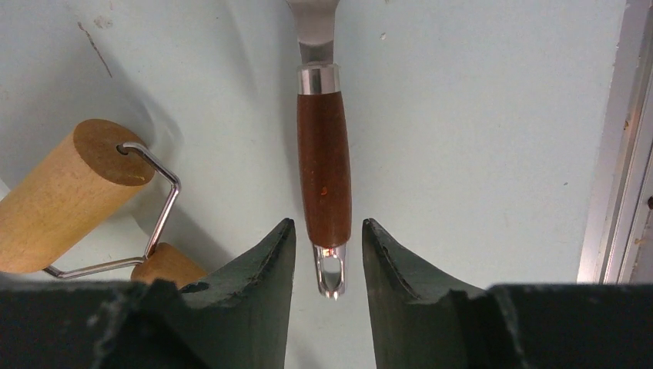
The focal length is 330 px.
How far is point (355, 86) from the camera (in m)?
0.17
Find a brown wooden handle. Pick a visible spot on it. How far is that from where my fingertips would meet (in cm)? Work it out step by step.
Where the fingertips would meet: pixel (327, 224), depth ~ 14.9 cm
Brown wooden handle: pixel (320, 109), depth ~ 14.9 cm
Ahead = object depth - fingertip depth = 14.9 - 14.9 = 0.0 cm
Right of the fingertips ~ -0.3 cm
Down from the fingertips ~ -5.2 cm
Distance = sqrt(ahead**2 + right**2 + down**2) = sqrt(0.0**2 + (-0.3)**2 + (-5.2)**2) = 5.2 cm
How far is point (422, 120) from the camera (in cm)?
17.6
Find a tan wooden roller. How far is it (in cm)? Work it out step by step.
Position in the image: (87, 178)
Opposite edges: (37, 166), (91, 229)
Apparent size = sqrt((91 - 37)**2 + (229 - 166)**2) = 83 px
Actual size ~ 3.8 cm
Depth = focal length * actual size / apparent size = 330 * 3.8 / 83 = 15.1 cm
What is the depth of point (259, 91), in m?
0.17
